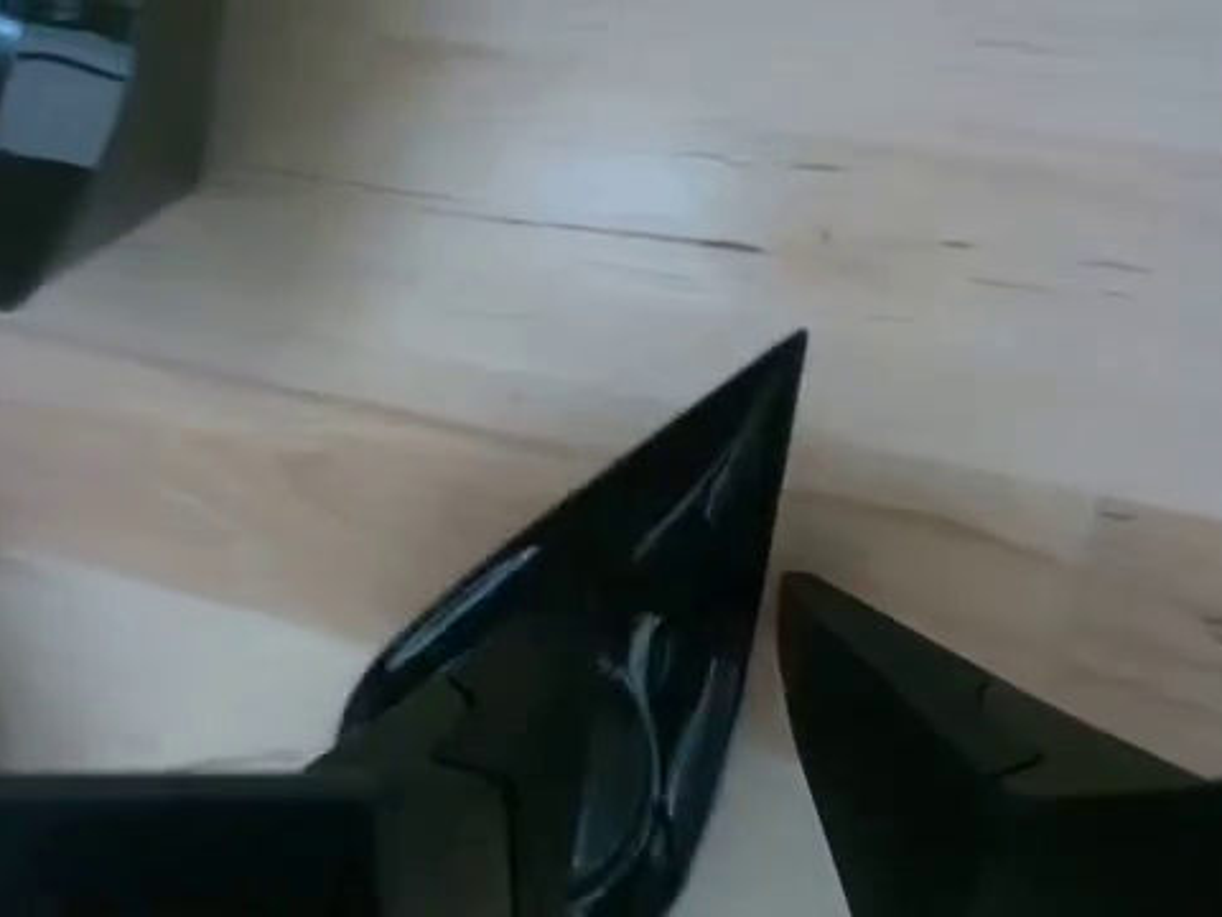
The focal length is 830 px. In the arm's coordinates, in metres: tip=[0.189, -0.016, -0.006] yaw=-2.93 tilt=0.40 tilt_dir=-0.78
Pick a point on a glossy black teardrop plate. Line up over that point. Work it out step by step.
Glossy black teardrop plate: pixel (640, 561)
Going straight down, the gripper lands at: (687, 601)
Gap right in the image ≈ -0.006 m
Gap up in the image ≈ 0.006 m
Image right, in the arm's axes = (cos(yaw), sin(yaw)) = (cos(-2.93), sin(-2.93)) = (-0.978, -0.210)
Image up, in the arm's axes = (-sin(yaw), cos(yaw)) = (0.210, -0.978)
Move = gap right · image right + gap up · image up = -0.006 · (-0.978, -0.210) + 0.006 · (0.210, -0.978) = (0.007, -0.005) m
Goal = tip + move = (0.189, -0.016) + (0.007, -0.005) = (0.196, -0.021) m
Length of the move = √(0.007² + (-0.005)²) = 0.009 m
Already lined up (within 0.02 m)? 0.009 < 0.02, so yes
